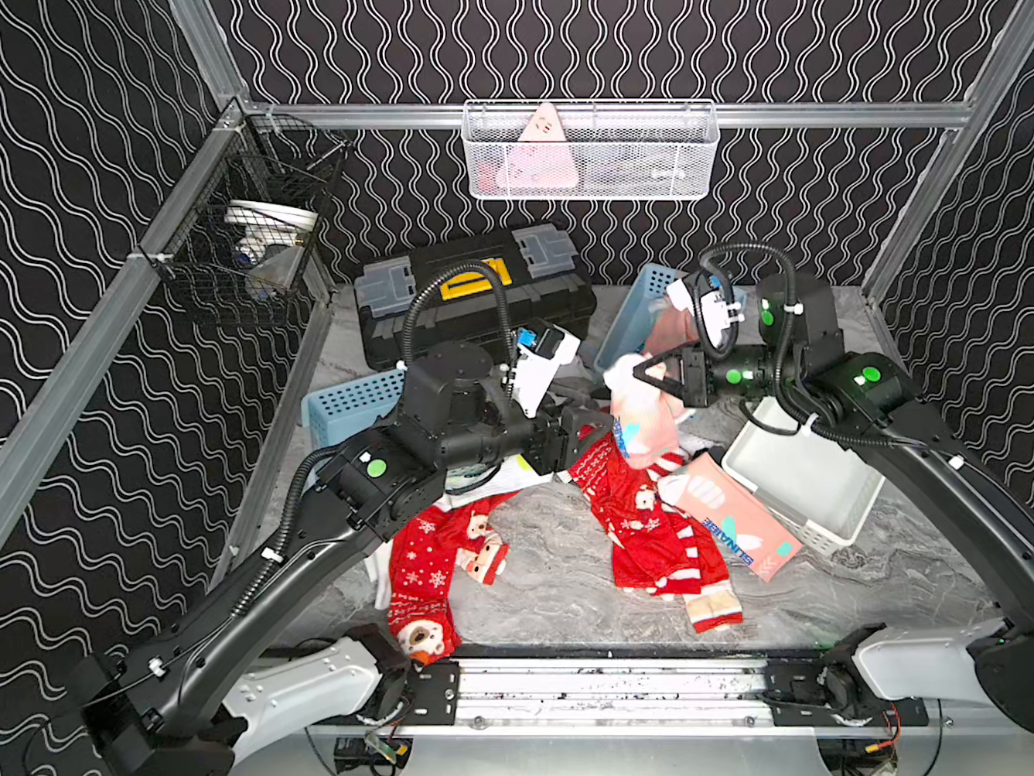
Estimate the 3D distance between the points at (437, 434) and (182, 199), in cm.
58.1
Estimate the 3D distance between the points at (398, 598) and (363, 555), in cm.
39.2
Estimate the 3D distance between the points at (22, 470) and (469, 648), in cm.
55.1
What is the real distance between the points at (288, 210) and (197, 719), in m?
0.645
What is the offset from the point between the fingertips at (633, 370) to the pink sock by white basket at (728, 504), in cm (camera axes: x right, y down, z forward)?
16.1, 20.7, 17.4
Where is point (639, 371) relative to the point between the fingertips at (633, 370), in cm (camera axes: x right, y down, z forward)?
0.5, 0.1, -0.9
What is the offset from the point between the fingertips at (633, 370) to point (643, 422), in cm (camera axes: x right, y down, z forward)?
1.5, 6.5, 2.8
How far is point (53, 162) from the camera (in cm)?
60.6
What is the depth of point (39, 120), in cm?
59.7
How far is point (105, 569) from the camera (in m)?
0.682
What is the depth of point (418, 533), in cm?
85.6
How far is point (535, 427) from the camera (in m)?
0.571
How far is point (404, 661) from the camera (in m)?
0.675
